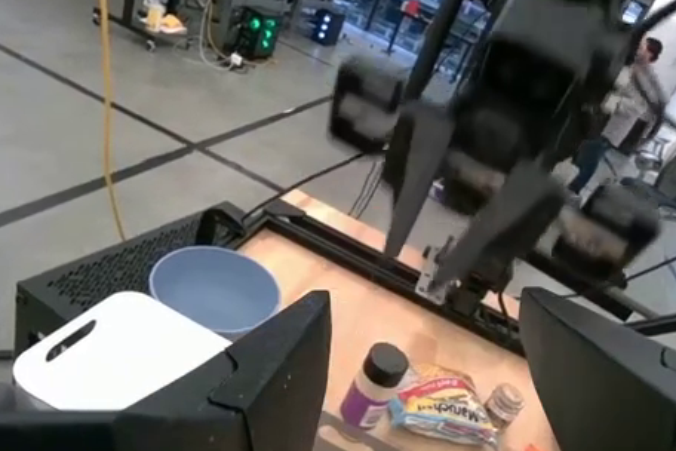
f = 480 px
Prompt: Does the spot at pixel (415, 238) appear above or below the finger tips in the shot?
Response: above

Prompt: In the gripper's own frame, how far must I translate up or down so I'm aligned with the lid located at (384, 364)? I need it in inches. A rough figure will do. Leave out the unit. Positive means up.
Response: -10

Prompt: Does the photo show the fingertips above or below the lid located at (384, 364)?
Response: above

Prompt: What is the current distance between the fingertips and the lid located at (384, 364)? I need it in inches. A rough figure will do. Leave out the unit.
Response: 16

